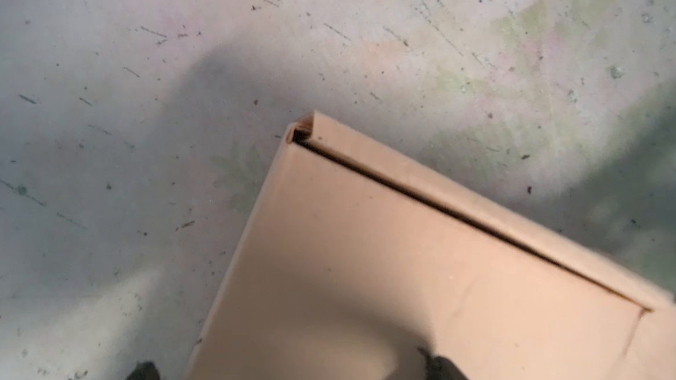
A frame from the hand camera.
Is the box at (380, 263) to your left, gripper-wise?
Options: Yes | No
No
